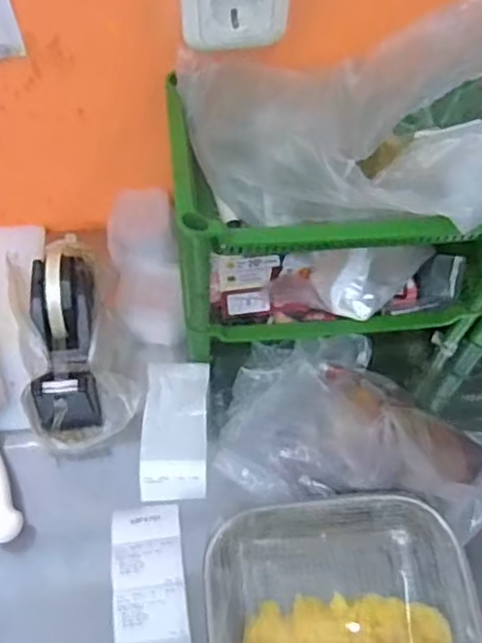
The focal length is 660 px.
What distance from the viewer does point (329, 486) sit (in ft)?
1.915

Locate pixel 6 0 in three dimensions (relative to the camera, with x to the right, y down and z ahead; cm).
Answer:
(-18.7, -25.3, 53.2)

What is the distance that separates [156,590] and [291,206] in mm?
343

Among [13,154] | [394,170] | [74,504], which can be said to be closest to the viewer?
[394,170]

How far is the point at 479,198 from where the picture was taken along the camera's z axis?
1.567ft

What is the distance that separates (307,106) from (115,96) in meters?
0.201

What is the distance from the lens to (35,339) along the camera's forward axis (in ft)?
2.025

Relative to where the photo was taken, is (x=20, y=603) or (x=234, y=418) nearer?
(x=20, y=603)

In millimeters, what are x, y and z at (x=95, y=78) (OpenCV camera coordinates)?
(-132, -218, 605)

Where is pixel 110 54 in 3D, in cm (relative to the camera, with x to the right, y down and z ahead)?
(-11.5, -23.0, 58.5)

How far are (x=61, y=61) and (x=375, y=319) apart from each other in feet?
1.223

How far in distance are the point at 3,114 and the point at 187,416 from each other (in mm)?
336

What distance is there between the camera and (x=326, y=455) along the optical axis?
585 mm

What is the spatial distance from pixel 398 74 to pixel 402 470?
31.7 centimetres

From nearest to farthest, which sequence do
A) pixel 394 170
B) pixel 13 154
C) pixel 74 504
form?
pixel 394 170, pixel 74 504, pixel 13 154

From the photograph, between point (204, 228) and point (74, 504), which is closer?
point (204, 228)

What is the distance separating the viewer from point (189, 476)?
0.602 m

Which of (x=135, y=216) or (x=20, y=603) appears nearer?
(x=20, y=603)

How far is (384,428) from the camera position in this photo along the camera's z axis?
582 millimetres

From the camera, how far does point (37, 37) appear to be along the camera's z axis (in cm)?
56.2

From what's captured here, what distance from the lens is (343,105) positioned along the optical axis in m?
0.515

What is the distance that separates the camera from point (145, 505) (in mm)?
600

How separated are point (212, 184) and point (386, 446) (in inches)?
10.69
